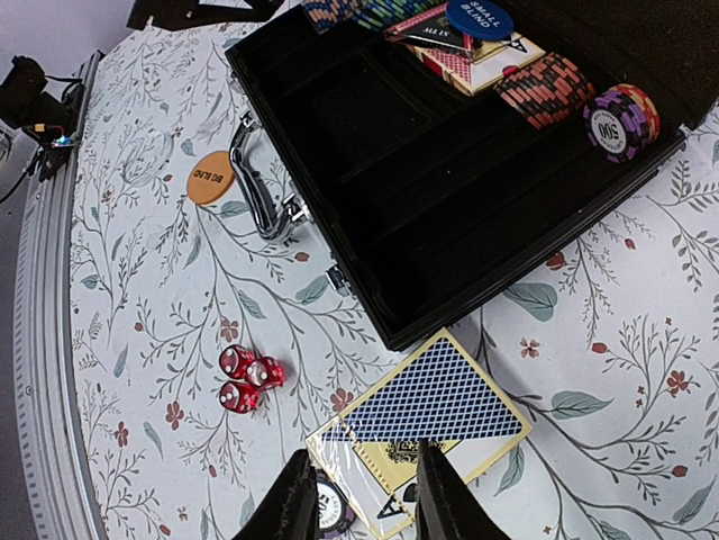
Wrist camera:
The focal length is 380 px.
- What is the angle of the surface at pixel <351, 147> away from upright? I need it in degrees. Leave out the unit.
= 88
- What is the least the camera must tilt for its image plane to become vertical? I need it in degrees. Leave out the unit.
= 64
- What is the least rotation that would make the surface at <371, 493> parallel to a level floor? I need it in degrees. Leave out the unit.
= 1
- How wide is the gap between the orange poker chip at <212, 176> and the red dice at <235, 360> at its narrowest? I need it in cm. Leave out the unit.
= 11.8
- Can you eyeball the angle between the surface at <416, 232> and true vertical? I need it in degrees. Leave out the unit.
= 32
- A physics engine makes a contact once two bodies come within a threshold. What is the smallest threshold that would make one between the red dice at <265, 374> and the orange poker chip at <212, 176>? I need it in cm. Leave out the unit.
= 13.3
